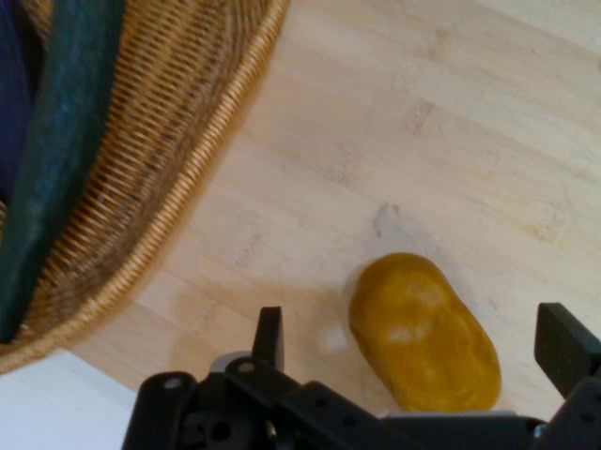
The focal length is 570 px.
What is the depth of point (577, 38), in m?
0.343
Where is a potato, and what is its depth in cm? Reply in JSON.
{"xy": [423, 333], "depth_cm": 28.1}
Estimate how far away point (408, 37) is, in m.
0.358
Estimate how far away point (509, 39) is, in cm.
34.8
